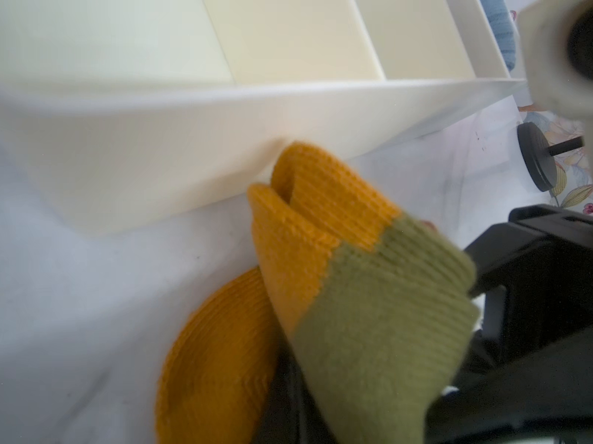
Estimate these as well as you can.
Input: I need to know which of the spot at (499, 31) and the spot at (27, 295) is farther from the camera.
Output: The spot at (499, 31).
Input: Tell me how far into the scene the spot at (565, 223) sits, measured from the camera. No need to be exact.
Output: About 4 inches.
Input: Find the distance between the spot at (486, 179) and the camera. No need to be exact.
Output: About 11 inches.
